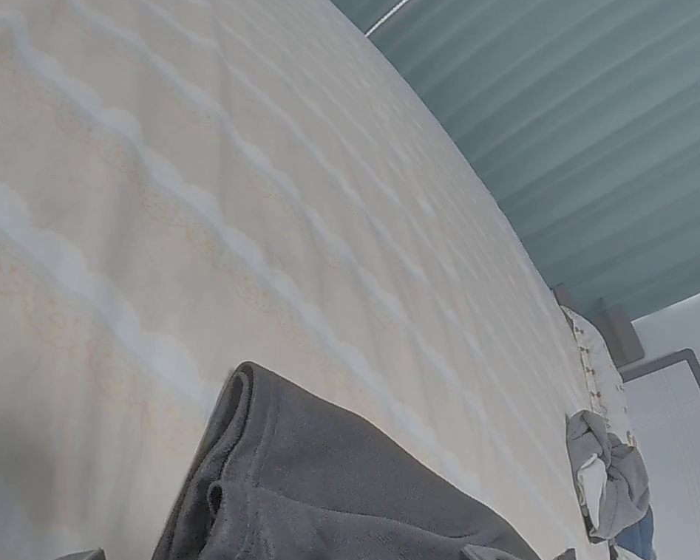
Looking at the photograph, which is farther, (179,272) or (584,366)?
(584,366)

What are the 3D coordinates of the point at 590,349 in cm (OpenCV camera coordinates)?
(88.7, 21.3, 130.2)

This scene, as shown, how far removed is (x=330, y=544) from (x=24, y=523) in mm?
101

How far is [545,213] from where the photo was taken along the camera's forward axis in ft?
4.979

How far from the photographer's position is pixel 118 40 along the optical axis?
0.656 feet

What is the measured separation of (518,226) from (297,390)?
1.608 meters

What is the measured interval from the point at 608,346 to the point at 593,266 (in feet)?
1.266

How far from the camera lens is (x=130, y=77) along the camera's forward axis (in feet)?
0.620

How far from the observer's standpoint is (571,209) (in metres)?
1.485

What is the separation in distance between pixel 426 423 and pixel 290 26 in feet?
1.717

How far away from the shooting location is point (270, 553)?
3.71 inches

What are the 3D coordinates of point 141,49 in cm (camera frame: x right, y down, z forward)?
(-12.3, -15.5, 21.2)

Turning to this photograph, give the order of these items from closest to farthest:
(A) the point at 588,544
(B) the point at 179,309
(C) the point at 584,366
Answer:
(B) the point at 179,309 → (A) the point at 588,544 → (C) the point at 584,366

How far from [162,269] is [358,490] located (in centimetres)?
12.7

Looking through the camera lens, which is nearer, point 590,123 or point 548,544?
point 548,544

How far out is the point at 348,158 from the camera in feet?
1.192

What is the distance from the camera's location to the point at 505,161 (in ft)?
4.677

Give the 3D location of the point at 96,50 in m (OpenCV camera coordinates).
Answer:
(-0.135, -0.140, 0.180)

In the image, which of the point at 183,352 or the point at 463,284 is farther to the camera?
the point at 463,284

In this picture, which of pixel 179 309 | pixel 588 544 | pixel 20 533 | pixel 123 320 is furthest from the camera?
pixel 588 544

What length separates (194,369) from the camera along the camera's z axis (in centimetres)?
13.3

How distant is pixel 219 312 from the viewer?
0.513ft

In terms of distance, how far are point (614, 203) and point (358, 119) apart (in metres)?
1.431
